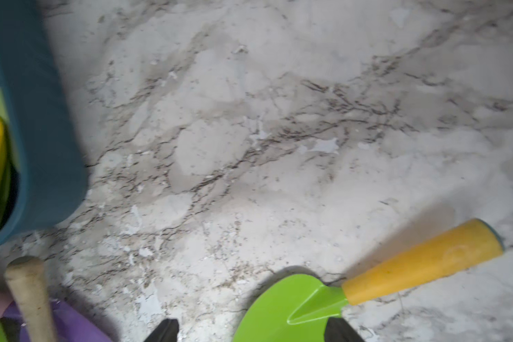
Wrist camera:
Q: Move the yellow handle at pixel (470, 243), not the camera: which way, horizontally, gets it centred in the image?
A: left
Q: Would the fingertips undershoot the level of the yellow handle were the gripper moved 30 millimetres forward along its axis?
A: Yes.
